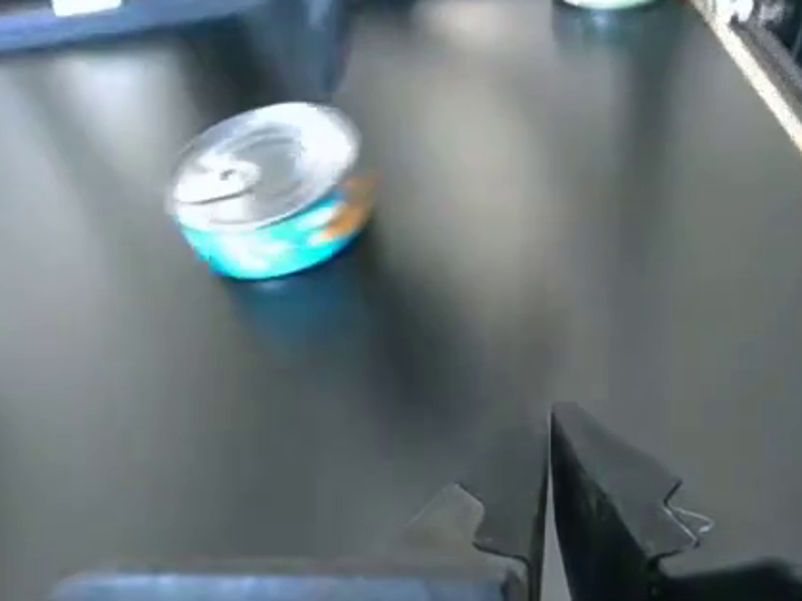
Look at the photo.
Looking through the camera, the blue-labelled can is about 25.9 cm away.
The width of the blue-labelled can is 7.8 cm.
